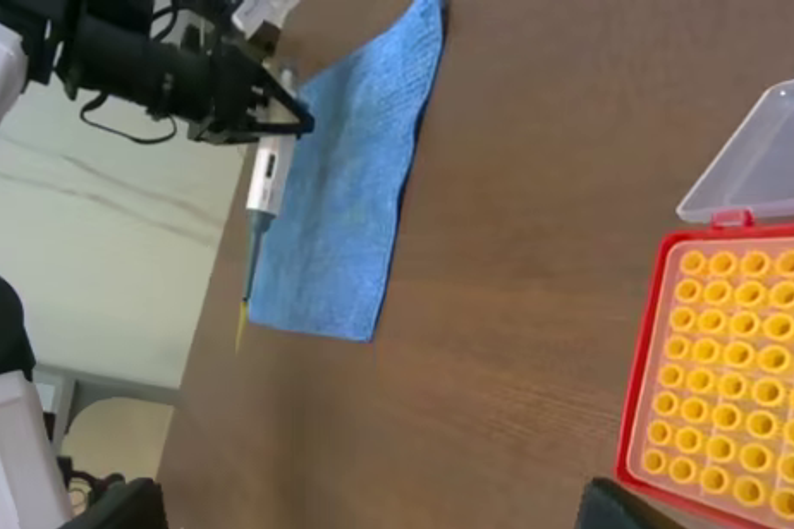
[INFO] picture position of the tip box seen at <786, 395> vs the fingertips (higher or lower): higher
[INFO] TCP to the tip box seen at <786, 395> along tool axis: 0.05 metres
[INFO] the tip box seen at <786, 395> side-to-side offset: 0.11 metres to the right
